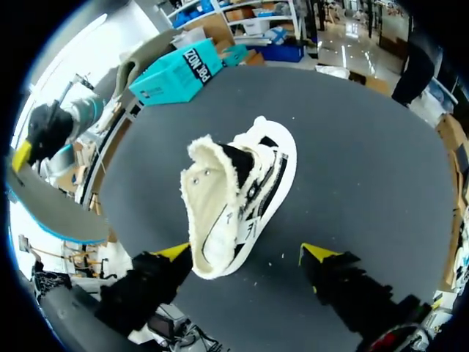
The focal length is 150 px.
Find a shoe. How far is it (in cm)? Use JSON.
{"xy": [237, 183], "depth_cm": 13.6}
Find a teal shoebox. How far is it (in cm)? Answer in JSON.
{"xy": [178, 75], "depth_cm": 33.1}
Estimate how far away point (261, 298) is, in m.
0.192
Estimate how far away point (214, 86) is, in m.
0.413
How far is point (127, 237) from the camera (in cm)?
31.5
